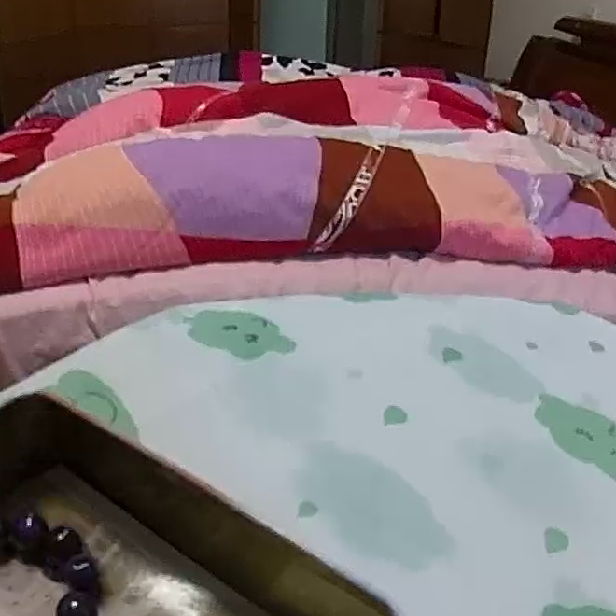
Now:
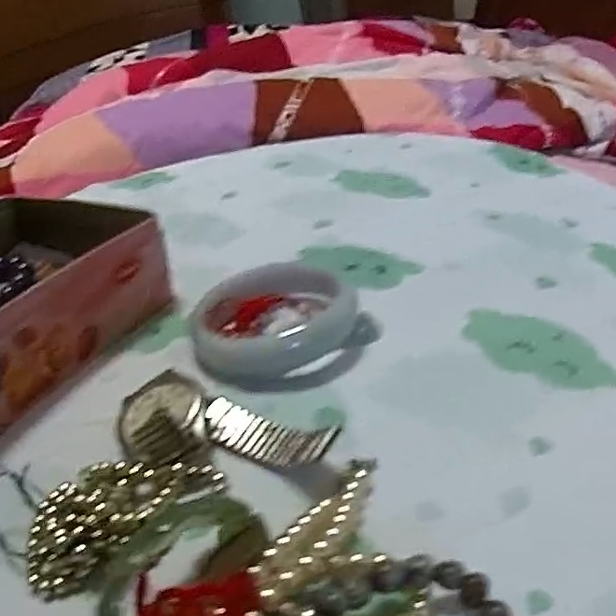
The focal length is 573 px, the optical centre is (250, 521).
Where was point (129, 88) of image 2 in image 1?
[162, 118]
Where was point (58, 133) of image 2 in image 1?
[76, 165]
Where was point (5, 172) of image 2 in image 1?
[5, 204]
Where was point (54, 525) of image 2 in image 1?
out of view
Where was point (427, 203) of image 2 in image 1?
out of view
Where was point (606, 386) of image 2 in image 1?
out of view
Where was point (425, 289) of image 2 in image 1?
out of view
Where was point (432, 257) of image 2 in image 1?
out of view
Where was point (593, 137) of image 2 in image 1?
out of view
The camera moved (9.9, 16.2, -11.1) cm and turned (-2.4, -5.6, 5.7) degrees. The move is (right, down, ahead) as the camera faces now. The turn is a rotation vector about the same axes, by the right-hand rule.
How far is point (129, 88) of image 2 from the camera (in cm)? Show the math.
Same point in image 1: (162, 118)
Lens distortion: too large to triangulate
Depth ≈ 85.8 cm
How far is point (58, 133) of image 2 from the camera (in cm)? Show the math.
Same point in image 1: (76, 165)
Lens distortion: too large to triangulate
Depth ≈ 75.6 cm
